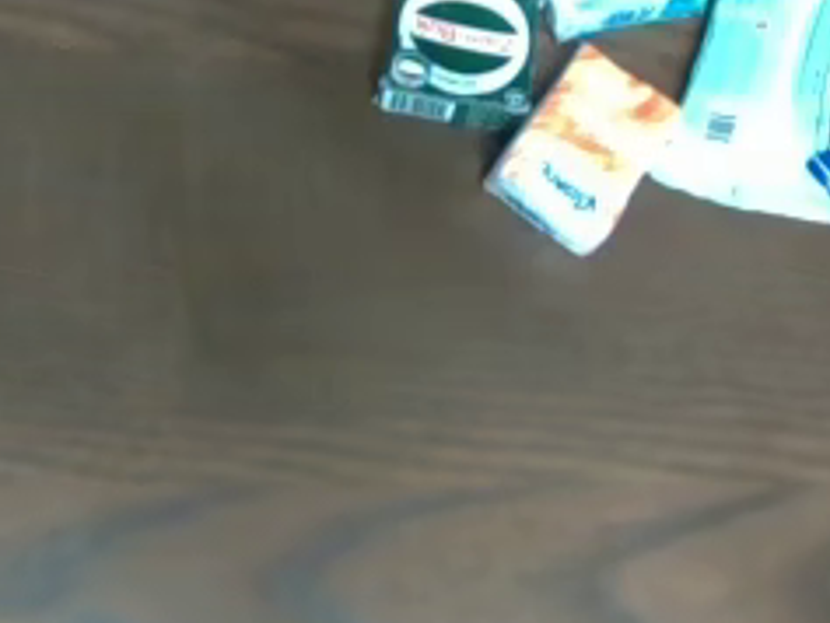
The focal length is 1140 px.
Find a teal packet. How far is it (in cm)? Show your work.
Pixel: (467, 29)
Endpoints: (398, 34), (532, 61)
Apparent span = √((532 - 398)² + (61 - 34)²) = 137 px
Actual span ≈ 5.7 cm
Depth = focal length · actual span / apparent span = 1140 · 5.7 / 137 = 47.4 cm
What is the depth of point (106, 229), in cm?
45.5
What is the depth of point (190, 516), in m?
0.422
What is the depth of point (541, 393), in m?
0.456
